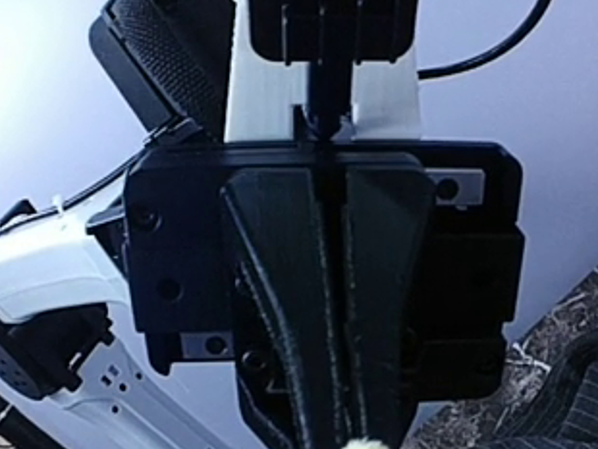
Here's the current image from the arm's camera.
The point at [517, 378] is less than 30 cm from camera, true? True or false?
False.
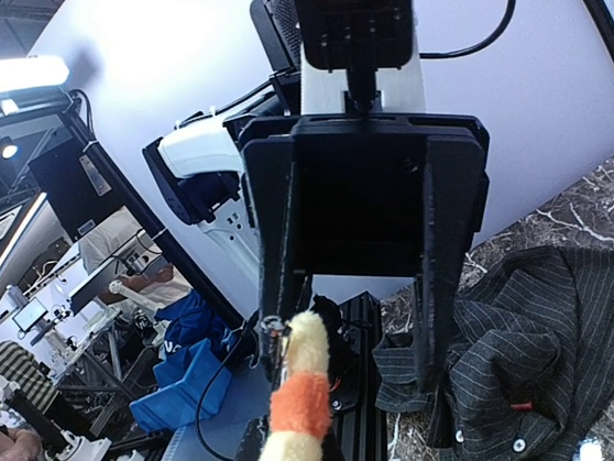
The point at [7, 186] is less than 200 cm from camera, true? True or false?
False.
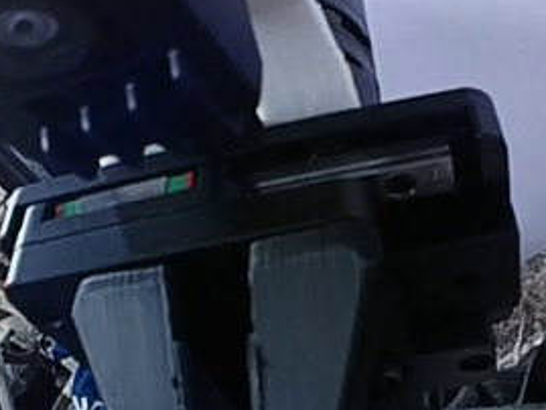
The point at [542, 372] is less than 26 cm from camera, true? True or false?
False.
